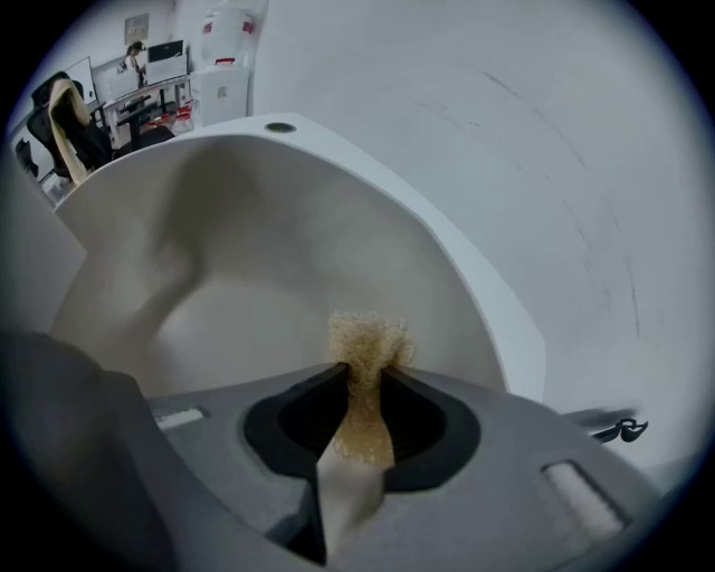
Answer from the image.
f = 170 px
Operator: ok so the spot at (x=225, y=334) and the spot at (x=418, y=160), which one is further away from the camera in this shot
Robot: The spot at (x=418, y=160).
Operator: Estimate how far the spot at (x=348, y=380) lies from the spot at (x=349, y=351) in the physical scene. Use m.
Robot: 0.021 metres.
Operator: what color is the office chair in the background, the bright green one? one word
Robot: black
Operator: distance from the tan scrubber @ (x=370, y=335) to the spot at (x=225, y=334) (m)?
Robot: 0.113 metres.
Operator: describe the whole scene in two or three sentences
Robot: a grey gripper with black pads pinches a tan, spongy piece of material inside a smooth, pale basin that looks like a sink. a plain wall with some dark scuff marks is on the right. in the upper left there's an office space with a black chair, desks, monitors, a water dispenser and a person in the distance.
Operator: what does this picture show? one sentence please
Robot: a gripper is holding a tan, porous scrubber over a large pale basin, with an office area in the background.
